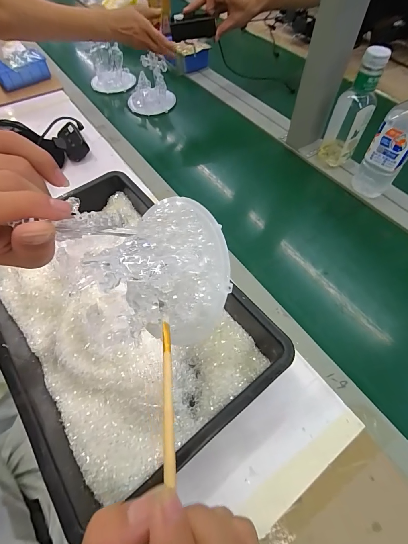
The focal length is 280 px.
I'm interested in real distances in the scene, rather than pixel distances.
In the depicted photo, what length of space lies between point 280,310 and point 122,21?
702 millimetres

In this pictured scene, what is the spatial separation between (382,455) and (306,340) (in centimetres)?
15.5

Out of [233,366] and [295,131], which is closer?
[233,366]

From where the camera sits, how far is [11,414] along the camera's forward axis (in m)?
0.752

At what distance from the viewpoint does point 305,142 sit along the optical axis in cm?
67.6

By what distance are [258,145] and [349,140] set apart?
9.20 inches

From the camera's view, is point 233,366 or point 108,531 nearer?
point 108,531

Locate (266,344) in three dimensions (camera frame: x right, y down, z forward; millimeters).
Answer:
(84, 97, 374)

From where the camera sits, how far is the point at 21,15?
56.4cm

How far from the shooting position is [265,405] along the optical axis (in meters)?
0.370

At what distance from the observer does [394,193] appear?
1.851 ft

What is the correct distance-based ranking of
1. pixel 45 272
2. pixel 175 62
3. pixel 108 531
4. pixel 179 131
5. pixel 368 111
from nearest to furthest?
pixel 108 531 → pixel 45 272 → pixel 368 111 → pixel 179 131 → pixel 175 62

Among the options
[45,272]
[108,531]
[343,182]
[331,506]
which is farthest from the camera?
[343,182]

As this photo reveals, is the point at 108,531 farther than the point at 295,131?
No

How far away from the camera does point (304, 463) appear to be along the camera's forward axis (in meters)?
0.333

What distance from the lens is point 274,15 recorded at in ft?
3.503

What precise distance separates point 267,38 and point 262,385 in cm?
125.4

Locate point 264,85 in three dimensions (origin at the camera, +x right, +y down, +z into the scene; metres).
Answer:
(0.176, -0.542, 0.813)

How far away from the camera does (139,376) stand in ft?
1.155

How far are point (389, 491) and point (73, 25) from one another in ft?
3.052

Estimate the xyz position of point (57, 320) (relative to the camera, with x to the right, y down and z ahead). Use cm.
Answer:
(-21.4, 7.0, 40.7)

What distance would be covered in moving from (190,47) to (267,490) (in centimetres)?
100.6

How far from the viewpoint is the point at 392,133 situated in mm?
467
